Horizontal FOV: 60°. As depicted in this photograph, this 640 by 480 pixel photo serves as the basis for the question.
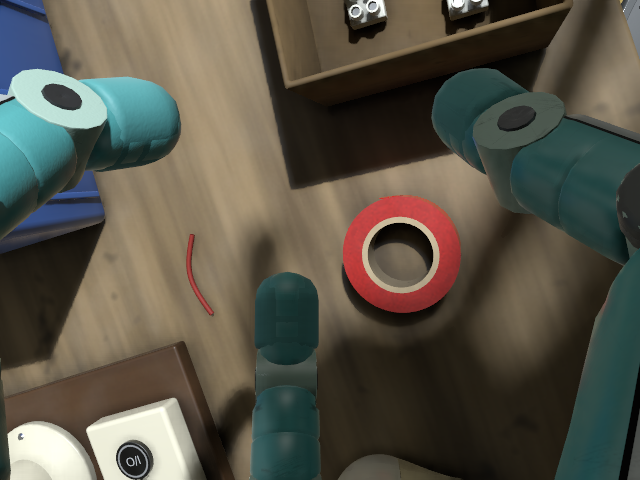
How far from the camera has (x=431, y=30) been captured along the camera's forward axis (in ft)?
0.944

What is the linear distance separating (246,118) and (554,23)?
0.561 ft

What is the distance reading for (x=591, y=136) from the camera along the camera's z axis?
86 mm

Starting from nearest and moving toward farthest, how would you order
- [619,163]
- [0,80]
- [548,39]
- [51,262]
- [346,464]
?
1. [619,163]
2. [548,39]
3. [0,80]
4. [346,464]
5. [51,262]

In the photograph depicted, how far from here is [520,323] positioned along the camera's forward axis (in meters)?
0.296

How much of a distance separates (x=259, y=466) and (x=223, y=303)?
214mm

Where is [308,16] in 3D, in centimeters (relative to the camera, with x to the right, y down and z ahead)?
(-0.6, -12.2, 30.1)

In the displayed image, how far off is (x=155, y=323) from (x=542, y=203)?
309 millimetres

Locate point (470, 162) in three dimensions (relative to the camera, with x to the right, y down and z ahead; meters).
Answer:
(0.030, -0.016, 0.111)

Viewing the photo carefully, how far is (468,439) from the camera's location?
312 mm

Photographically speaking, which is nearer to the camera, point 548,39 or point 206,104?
point 548,39

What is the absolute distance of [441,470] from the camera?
0.318 metres

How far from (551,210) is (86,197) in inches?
12.05

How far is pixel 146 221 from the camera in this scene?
0.350 metres

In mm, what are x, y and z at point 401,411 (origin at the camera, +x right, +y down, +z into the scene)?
(47, 100, 320)

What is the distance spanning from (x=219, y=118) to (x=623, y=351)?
0.296m

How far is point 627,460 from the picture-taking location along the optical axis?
0.052 m

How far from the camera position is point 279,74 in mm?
315

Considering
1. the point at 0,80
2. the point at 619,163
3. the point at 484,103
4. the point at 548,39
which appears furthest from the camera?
the point at 0,80

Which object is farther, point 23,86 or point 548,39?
point 548,39

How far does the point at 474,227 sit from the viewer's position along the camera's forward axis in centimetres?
29.7

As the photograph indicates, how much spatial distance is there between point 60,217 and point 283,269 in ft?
0.430

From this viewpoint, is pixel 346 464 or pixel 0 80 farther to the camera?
pixel 346 464
